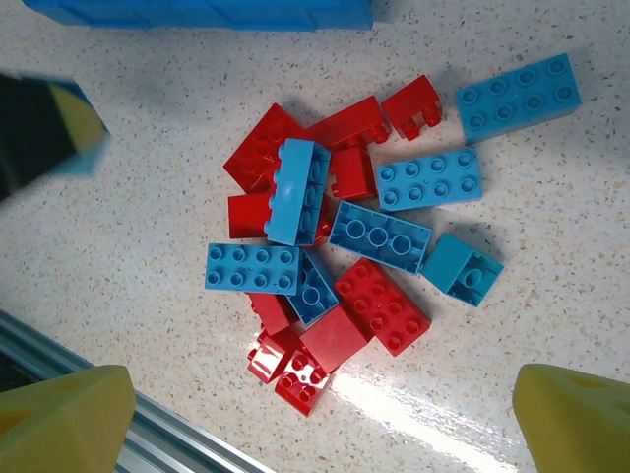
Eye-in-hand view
(1) The light blue lego @ (538, 93) less wide than 50 millimeters? Write 1 for yes and 0 for no.
Solution: 1
(2) How long is the light blue studded brick @ (447, 177) in millimeters? A rough figure will do.
Solution: 63 millimeters
(3) Teleop here, how wide is the light blue studded brick @ (447, 177) so I can set the jaws in millimeters? A rough figure will do.
Solution: 31 millimeters
(4) How far apart are the light blue lego @ (538, 93) and the light blue studded brick @ (447, 177) in real space, point to point in millimeters? A rough figure will do.
Solution: 70 millimeters
